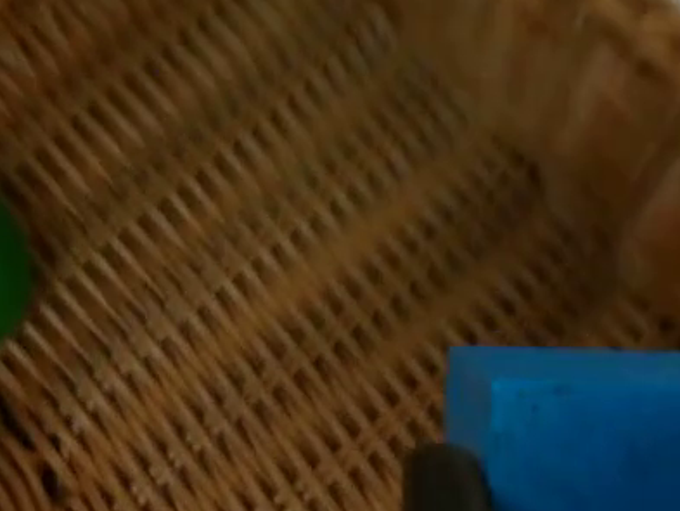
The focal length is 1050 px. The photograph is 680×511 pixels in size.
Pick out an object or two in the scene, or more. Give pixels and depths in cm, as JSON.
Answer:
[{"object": "basket floor", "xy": [265, 227], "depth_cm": 24.2}, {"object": "blue block", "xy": [653, 487], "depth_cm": 11.2}]

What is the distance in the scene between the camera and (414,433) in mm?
233

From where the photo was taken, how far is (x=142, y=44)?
250 mm

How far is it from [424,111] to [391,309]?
47 mm

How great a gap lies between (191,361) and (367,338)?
4.0cm

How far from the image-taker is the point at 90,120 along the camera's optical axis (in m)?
0.247

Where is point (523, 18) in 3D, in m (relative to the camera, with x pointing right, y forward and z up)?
(0.037, 0.212, 0.047)

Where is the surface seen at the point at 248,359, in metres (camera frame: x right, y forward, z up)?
(-0.021, 0.237, -0.023)

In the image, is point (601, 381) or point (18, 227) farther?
point (18, 227)

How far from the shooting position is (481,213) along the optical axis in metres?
0.242

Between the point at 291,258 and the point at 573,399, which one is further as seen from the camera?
the point at 291,258

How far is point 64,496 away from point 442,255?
0.100 m

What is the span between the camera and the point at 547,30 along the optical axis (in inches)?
8.23

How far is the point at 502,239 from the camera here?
241 mm

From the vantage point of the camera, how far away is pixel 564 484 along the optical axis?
11.2 cm

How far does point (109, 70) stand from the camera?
0.249m

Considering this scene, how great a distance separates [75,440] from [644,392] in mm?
154

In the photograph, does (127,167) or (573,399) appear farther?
(127,167)
